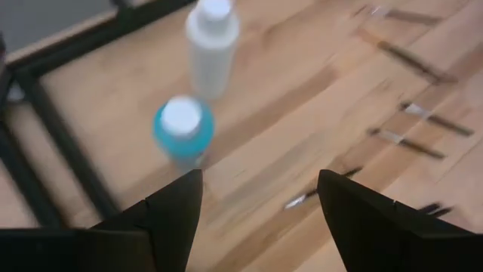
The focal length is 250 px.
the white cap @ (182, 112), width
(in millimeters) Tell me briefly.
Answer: To grasp the white cap @ (182, 112), the gripper must open about 28mm.
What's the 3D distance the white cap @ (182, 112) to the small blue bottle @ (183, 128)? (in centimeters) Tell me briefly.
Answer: Taking depth into account, the white cap @ (182, 112) and the small blue bottle @ (183, 128) are 1.1cm apart.
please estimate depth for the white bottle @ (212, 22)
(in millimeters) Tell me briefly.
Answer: The white bottle @ (212, 22) has a depth from the camera of 201mm.
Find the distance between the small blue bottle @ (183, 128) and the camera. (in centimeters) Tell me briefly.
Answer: The distance between the lens and the small blue bottle @ (183, 128) is 17.1cm.
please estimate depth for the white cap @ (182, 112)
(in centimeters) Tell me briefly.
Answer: From where the picture was taken, the white cap @ (182, 112) is about 17.1cm away.
